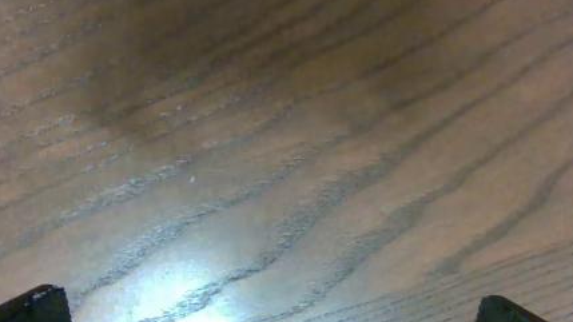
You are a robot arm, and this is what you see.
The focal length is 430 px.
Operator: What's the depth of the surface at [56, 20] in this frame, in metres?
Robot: Estimated at 0.133 m.
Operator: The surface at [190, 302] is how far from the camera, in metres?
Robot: The surface at [190, 302] sits about 0.151 m away.
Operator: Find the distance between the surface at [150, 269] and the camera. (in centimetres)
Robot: Around 14.9 cm.
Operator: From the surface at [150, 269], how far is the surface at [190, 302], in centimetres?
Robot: About 1.9 cm apart.
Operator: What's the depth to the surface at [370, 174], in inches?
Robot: It's about 5.8 in away.
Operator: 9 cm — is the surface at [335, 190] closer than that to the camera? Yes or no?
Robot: no
